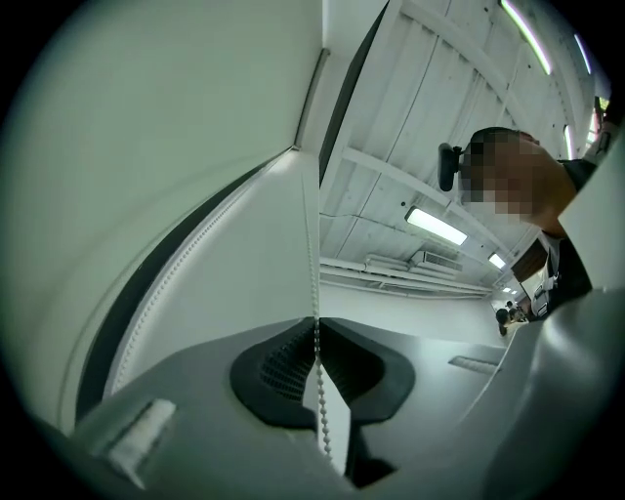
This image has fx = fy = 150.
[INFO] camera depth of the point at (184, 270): 6.3 in
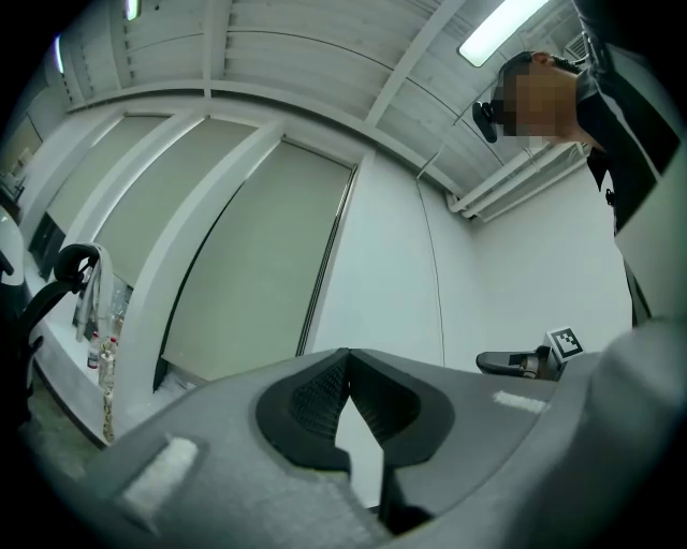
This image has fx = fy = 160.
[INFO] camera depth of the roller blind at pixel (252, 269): 32.1 in
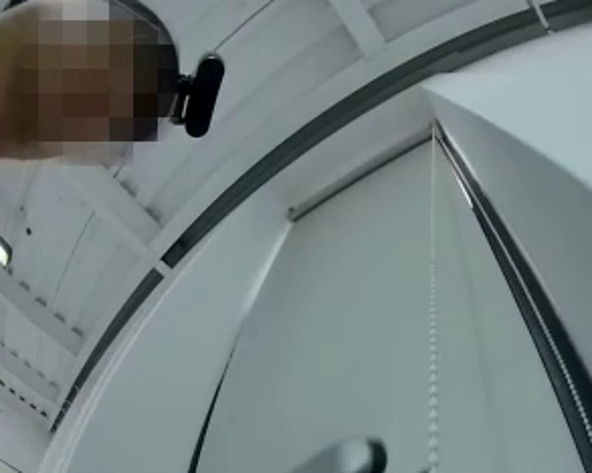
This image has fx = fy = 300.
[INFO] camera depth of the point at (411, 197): 31.3 in
